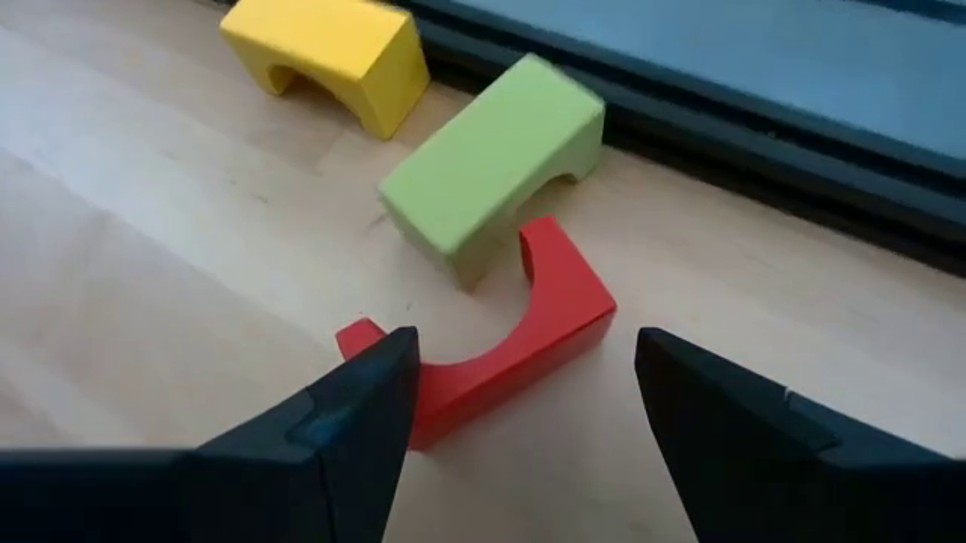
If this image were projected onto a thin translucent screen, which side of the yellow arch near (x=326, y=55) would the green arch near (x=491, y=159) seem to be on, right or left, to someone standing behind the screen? left
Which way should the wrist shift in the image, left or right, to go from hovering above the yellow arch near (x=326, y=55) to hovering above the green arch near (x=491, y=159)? right
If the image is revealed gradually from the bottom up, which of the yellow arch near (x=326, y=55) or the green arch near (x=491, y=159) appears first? the green arch
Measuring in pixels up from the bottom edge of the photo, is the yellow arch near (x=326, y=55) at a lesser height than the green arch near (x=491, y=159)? no
